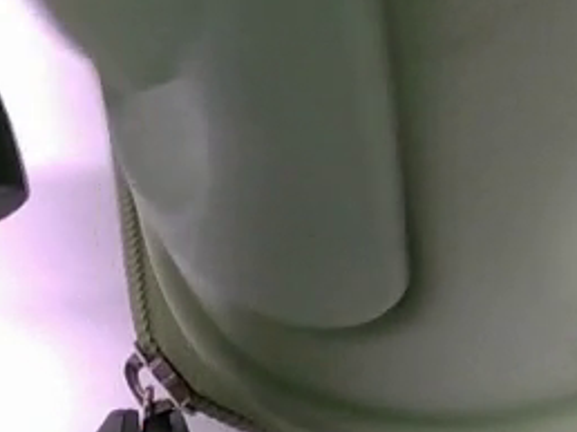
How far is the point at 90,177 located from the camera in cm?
31.1

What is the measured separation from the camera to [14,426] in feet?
0.871

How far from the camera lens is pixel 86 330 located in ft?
0.915

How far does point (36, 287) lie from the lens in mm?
291
